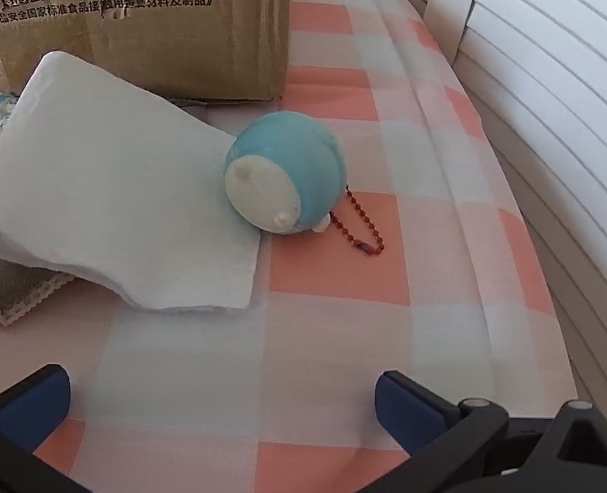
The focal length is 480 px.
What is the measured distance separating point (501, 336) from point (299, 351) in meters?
0.082

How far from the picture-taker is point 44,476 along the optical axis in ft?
0.201

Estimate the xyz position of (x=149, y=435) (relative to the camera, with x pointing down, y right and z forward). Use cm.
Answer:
(5.9, -4.6, 13.3)

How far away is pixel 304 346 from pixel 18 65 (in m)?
0.203

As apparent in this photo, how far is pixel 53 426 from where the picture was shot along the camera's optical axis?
11.5cm

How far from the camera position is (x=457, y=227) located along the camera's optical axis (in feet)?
0.683

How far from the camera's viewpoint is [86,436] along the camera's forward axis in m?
0.129

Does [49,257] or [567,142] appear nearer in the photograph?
[49,257]

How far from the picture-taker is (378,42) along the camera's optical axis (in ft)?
1.043

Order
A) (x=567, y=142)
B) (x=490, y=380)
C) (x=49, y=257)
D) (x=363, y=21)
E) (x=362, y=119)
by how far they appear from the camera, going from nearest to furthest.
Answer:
(x=49, y=257)
(x=490, y=380)
(x=362, y=119)
(x=567, y=142)
(x=363, y=21)

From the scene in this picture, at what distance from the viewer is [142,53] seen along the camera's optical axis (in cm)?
21.1

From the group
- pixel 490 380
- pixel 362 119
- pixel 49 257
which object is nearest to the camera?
pixel 49 257

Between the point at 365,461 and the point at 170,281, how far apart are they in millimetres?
90

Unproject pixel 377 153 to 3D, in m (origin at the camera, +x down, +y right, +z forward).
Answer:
(-0.046, 0.037, 0.233)

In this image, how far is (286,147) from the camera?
0.164m

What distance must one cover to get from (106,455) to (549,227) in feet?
1.118

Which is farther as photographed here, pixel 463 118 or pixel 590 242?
pixel 590 242

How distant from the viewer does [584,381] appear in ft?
1.076

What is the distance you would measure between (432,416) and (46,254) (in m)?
0.123

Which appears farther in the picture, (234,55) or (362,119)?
(362,119)

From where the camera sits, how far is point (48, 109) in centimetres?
15.5

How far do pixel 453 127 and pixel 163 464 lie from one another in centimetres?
22.7

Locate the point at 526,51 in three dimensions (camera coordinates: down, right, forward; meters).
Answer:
(-0.144, 0.173, 0.309)
